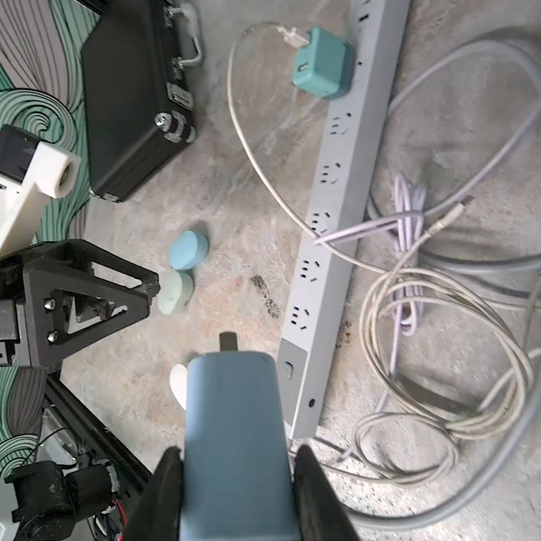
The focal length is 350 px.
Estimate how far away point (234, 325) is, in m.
0.42
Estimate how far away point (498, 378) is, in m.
0.25
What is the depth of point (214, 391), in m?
0.09
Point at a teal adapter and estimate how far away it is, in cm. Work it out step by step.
Position in the image: (326, 60)
Edges: (312, 93), (338, 38)
Size in pixels = sqrt((338 - 312)**2 + (93 - 38)**2) = 61 px
Real size ~ 4.9 cm
Distance from the camera = focal length * real size / size in pixels = 350 * 4.9 / 61 = 28.1 cm
